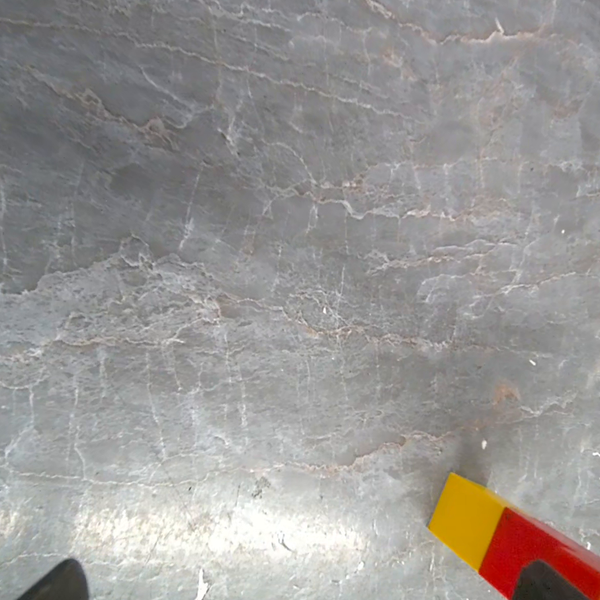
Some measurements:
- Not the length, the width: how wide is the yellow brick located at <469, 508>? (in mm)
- 33 mm
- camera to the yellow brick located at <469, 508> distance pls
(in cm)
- 22.3 cm
